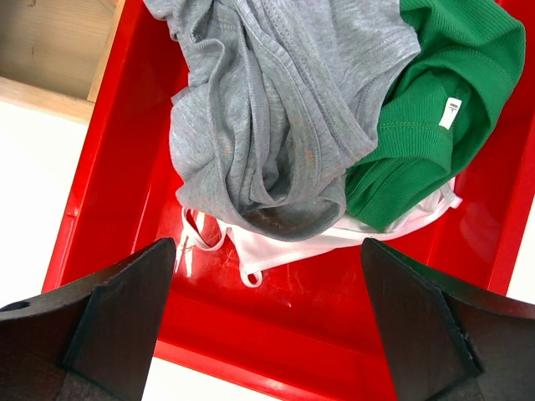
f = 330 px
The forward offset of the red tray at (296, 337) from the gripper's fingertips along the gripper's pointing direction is 7 millimetres.
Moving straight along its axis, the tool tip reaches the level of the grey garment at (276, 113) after 60 millimetres.
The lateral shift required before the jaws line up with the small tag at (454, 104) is 116 millimetres to the right.
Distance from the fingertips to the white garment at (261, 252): 125 millimetres.
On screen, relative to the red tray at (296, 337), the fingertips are higher.
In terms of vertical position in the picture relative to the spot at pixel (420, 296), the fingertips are further up.
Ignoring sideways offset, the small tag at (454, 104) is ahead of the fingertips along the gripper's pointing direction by 95 millimetres.
